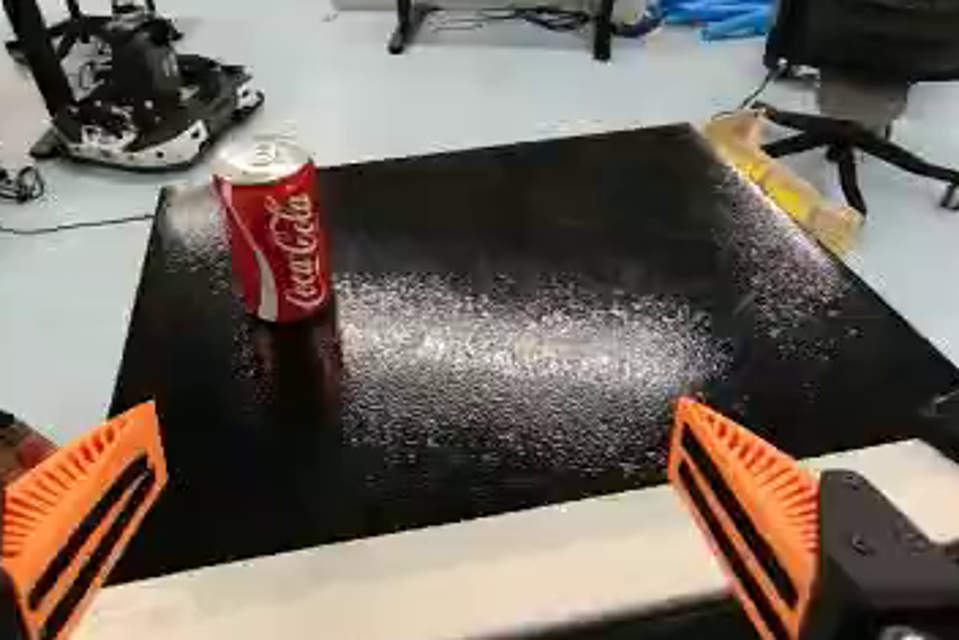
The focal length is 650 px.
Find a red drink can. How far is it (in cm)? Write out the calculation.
Location: (273, 227)
Edge pixels: (257, 143), (292, 319)
Span in pixels = √((292 − 257)² + (319 − 143)²) = 179 px
Real span ≈ 10.9 cm
Depth = focal length × real span / span in pixels = 650 × 10.9 / 179 = 39.6 cm
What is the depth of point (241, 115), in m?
2.387
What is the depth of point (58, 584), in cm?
13.2
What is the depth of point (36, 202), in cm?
203.7
